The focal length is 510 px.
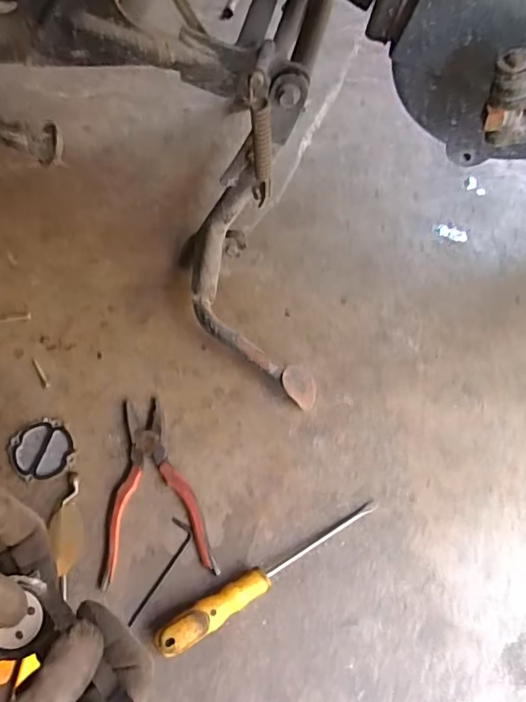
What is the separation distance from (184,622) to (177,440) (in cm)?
17.9

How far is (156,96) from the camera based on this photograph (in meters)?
0.775

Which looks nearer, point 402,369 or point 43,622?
point 43,622

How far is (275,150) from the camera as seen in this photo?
0.500 metres

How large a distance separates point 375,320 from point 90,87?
53.0 cm

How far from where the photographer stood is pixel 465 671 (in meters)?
0.450

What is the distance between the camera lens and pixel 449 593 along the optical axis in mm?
482

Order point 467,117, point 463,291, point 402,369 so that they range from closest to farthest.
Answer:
1. point 467,117
2. point 402,369
3. point 463,291

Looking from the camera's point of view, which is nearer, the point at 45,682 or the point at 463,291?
the point at 45,682

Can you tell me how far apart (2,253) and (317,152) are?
442mm

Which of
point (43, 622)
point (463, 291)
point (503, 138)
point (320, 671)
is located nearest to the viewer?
point (43, 622)

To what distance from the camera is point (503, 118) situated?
0.315 metres

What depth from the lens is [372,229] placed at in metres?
0.693

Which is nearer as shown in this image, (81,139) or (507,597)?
(507,597)

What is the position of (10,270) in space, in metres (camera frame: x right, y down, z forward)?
(-0.306, -0.094, 0.605)

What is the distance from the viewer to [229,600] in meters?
0.424

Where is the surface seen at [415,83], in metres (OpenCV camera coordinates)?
(0.095, -0.167, 0.367)

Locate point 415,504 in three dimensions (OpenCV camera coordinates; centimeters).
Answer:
(15.3, 15.9, 51.9)

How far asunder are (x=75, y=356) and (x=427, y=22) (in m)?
0.421

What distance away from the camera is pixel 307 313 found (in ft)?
2.044

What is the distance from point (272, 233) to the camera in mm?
663

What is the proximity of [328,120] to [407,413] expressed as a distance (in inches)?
17.47

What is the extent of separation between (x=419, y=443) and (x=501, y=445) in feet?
0.288
